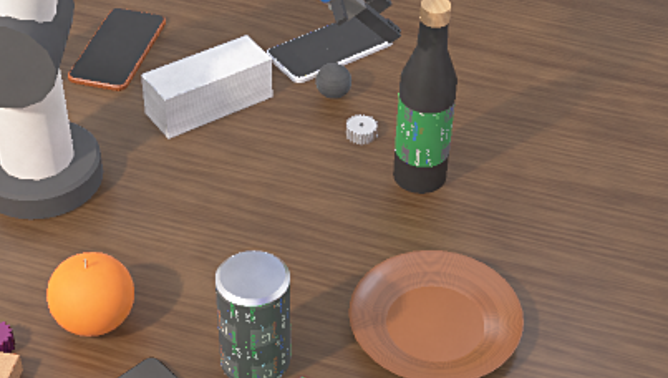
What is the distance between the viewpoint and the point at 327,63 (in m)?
1.49

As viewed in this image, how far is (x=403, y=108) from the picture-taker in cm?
127.2

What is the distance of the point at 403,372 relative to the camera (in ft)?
3.73

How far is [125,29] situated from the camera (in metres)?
1.53

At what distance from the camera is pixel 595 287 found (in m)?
1.24

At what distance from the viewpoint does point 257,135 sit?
4.601 feet

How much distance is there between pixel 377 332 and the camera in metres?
1.18

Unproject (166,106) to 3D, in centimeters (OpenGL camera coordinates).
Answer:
(-18.5, 9.1, -136.1)

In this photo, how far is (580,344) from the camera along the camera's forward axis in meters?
1.19

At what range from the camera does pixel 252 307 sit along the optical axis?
1061 millimetres

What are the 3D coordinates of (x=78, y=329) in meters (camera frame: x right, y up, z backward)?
(-0.237, -0.130, -1.148)

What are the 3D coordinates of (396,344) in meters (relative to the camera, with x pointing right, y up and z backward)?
(0.061, -0.150, -1.177)
